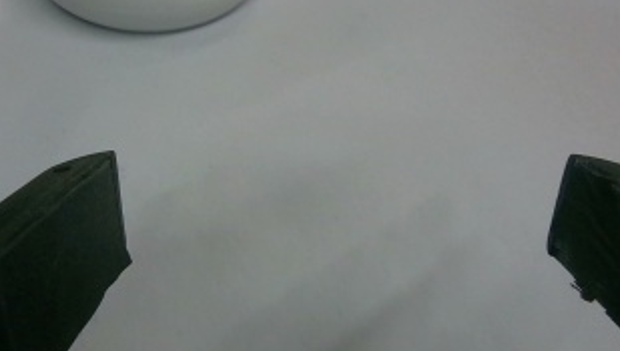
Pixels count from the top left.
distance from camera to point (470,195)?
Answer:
around 6.8 in
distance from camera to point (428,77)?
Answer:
around 8.0 in
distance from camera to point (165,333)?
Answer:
around 5.1 in
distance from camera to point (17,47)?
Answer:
around 7.0 in
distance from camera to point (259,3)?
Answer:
around 8.5 in
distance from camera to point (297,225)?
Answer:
around 6.1 in
